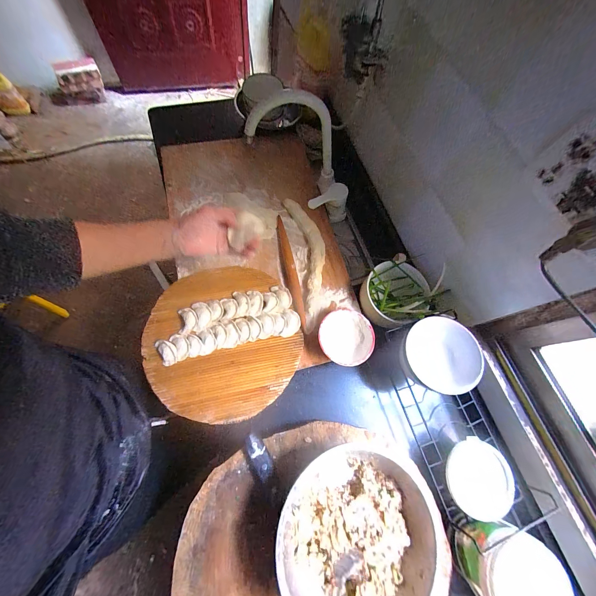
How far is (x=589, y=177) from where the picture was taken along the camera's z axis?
288mm

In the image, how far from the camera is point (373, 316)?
0.586 m

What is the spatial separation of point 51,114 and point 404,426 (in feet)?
8.189

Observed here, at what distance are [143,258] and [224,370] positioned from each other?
0.259m

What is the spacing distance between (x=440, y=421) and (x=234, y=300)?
493 mm

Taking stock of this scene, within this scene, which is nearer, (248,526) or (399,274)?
(248,526)

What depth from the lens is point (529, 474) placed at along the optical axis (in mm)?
464

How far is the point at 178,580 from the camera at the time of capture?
0.379 meters

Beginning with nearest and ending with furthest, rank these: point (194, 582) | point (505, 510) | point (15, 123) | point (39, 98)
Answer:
point (194, 582)
point (505, 510)
point (15, 123)
point (39, 98)

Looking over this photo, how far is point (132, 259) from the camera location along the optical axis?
15.50 inches

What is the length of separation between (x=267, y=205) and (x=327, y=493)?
0.633 meters

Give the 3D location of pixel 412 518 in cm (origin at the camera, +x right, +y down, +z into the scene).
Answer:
(18.3, 35.3, 40.9)

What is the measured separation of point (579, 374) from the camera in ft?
1.421

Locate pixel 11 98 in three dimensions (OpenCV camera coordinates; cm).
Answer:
(-153.2, -106.7, 136.3)

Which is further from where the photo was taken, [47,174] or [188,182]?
[47,174]

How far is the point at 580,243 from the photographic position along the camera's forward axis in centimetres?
29.1

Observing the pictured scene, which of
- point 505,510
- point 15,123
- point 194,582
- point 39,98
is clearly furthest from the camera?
point 39,98

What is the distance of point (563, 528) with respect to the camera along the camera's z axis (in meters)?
0.425

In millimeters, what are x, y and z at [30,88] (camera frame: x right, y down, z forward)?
(-1597, -1254, 1525)

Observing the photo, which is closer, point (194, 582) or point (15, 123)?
point (194, 582)

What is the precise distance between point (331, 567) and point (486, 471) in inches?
12.70

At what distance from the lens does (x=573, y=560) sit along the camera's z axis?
1.381 feet

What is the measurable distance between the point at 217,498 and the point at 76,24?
2.612 meters
